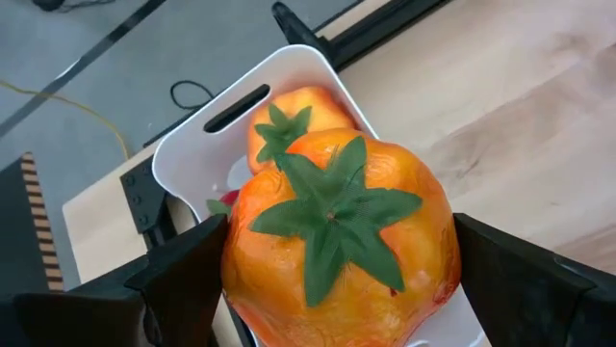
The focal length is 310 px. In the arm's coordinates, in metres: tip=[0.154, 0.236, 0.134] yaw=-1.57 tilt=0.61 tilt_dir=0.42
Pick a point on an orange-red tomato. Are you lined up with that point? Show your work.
Orange-red tomato: pixel (336, 231)
Where the gripper would land if lowered vertically: (339, 231)
Gap right in the picture: about 0.005 m
Gap up in the picture: about -0.001 m
Picture right, in the arm's axes = (cos(yaw), sin(yaw)) = (cos(-1.57), sin(-1.57)) = (0.001, -1.000)
Picture up, in the arm's axes = (-sin(yaw), cos(yaw)) = (1.000, 0.001)
Move = gap right * picture right + gap up * picture up = 0.005 * (0.001, -1.000) + (-0.001) * (1.000, 0.001) = (-0.001, -0.005) m
Target = tip + move = (0.154, 0.236) + (-0.001, -0.005) = (0.153, 0.231) m
Distance to move = sqrt((-0.001)^2 + (-0.005)^2) = 0.005 m
Lined up (within 0.02 m)? 0.005 < 0.02, so yes
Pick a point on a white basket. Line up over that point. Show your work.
White basket: pixel (208, 130)
Where the gripper would land if lowered vertically: (339, 231)
Gap right in the picture: about -0.109 m
Gap up in the picture: about 0.075 m
Picture right, in the arm's axes = (cos(yaw), sin(yaw)) = (cos(-1.57), sin(-1.57)) = (0.001, -1.000)
Picture up, in the arm's axes = (-sin(yaw), cos(yaw)) = (1.000, 0.001)
Move = gap right * picture right + gap up * picture up = -0.109 * (0.001, -1.000) + 0.075 * (1.000, 0.001) = (0.075, 0.109) m
Target = tip + move = (0.154, 0.236) + (0.075, 0.109) = (0.229, 0.345) m
Distance to move = sqrt(0.075^2 + 0.109^2) = 0.132 m
Already lined up (within 0.02 m)? 0.132 >= 0.02, so no
